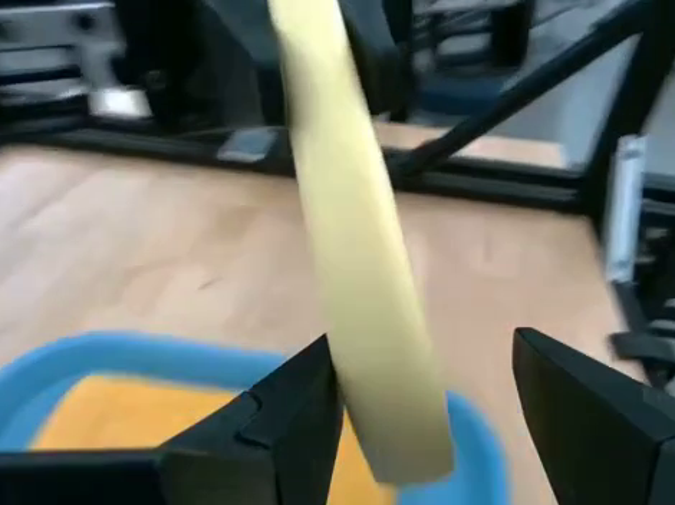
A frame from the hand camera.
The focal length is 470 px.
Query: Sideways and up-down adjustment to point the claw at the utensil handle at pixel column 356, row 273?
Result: Left 1.5 centimeters; up 2.4 centimeters
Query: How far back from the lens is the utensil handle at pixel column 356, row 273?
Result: About 8.7 centimeters
